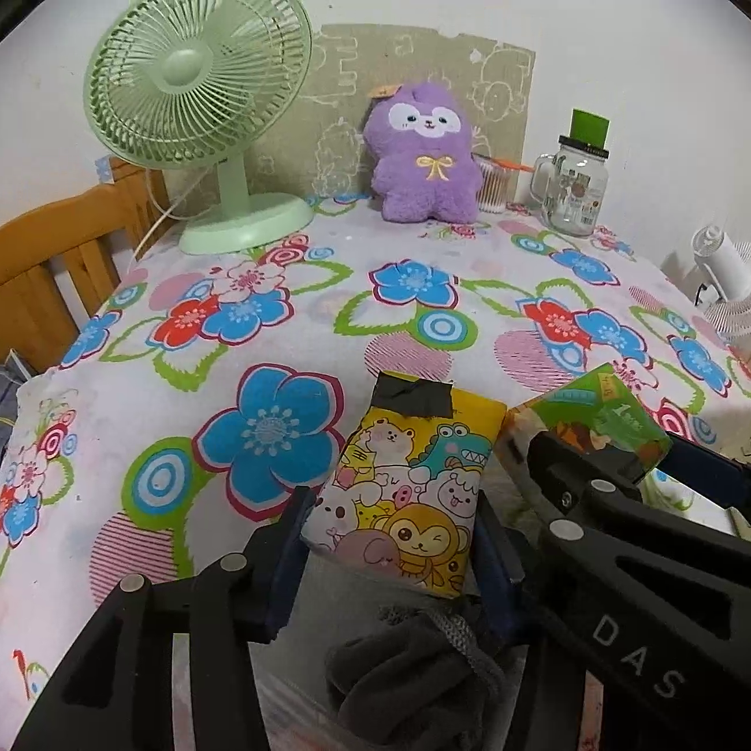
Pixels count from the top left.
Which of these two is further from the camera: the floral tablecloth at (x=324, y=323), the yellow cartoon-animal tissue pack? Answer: Comparing how far the floral tablecloth and the yellow cartoon-animal tissue pack are from the camera, the farther is the floral tablecloth.
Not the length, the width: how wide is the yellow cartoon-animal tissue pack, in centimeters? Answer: The span of the yellow cartoon-animal tissue pack from edge to edge is 4.5 cm.
